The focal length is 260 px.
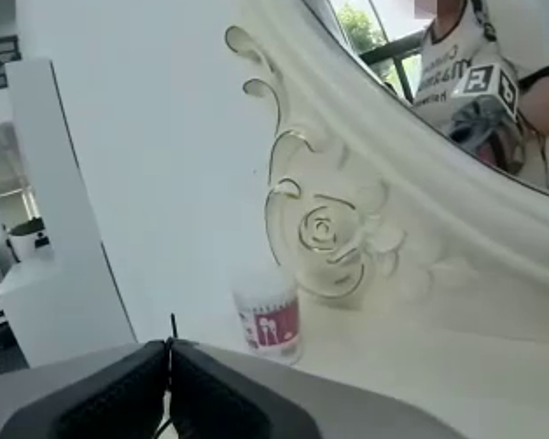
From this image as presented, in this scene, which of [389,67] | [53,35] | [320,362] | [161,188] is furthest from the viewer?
[53,35]

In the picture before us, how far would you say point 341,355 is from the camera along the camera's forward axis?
0.235 meters

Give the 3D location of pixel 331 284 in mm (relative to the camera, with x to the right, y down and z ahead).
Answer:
(60, 66, 285)

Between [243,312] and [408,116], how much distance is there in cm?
19.6

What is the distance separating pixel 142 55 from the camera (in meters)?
0.410

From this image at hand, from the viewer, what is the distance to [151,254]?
27.40 inches

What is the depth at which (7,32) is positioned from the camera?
1.856 metres

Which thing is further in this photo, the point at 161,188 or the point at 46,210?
the point at 46,210

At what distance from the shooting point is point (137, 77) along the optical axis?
44.7 cm

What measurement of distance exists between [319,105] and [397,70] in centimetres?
7.0

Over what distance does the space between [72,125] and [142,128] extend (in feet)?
2.596

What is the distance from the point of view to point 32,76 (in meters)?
0.829

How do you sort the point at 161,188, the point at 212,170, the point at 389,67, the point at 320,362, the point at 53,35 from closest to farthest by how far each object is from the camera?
the point at 389,67
the point at 320,362
the point at 212,170
the point at 161,188
the point at 53,35

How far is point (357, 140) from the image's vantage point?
8.59 inches

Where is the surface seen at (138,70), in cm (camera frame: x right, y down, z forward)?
(-25.4, -30.8, 43.6)

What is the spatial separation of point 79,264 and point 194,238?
968mm

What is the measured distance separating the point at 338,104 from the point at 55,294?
1394 millimetres

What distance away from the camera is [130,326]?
1.232 meters

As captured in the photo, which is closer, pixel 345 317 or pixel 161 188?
pixel 345 317

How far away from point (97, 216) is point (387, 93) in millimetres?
1273

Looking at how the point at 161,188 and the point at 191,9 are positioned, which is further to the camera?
the point at 161,188

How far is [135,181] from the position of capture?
24.17 inches

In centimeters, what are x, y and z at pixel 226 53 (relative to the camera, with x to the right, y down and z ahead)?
(-4.8, -21.2, 30.1)
